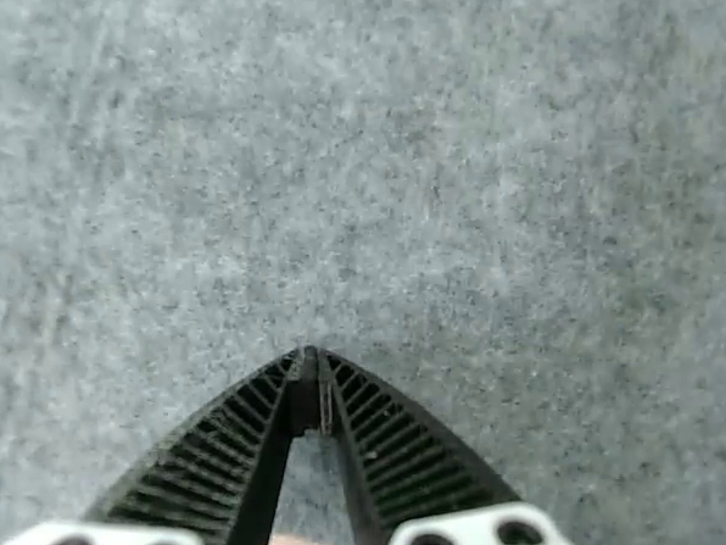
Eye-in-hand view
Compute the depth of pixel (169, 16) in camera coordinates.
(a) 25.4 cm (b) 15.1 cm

(b) 15.1 cm

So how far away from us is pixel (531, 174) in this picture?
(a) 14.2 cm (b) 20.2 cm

(a) 14.2 cm

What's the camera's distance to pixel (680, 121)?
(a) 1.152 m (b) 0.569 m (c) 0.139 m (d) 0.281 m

(c) 0.139 m

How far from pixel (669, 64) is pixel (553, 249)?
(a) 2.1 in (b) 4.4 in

(a) 2.1 in

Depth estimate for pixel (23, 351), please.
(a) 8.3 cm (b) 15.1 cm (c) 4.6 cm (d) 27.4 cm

(b) 15.1 cm

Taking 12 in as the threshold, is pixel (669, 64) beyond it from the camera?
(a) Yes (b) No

(b) No

